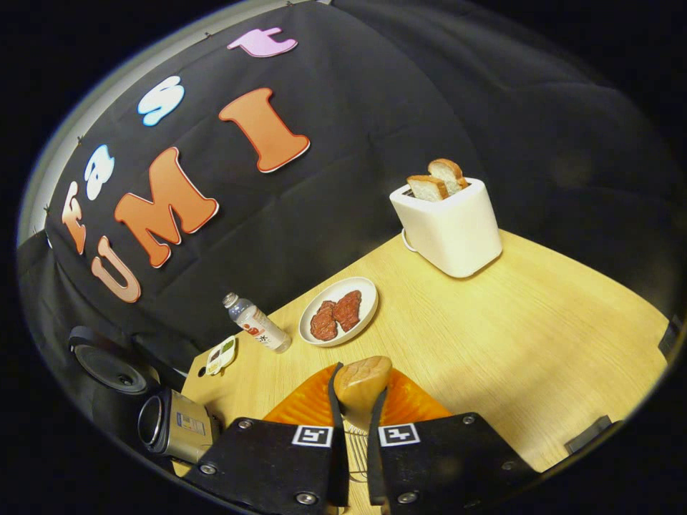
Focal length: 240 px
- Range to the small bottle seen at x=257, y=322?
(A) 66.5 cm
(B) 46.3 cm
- (B) 46.3 cm
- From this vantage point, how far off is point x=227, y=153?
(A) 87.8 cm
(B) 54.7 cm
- (B) 54.7 cm
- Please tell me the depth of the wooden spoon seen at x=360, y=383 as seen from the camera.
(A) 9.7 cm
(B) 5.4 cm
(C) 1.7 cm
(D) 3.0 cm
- (A) 9.7 cm
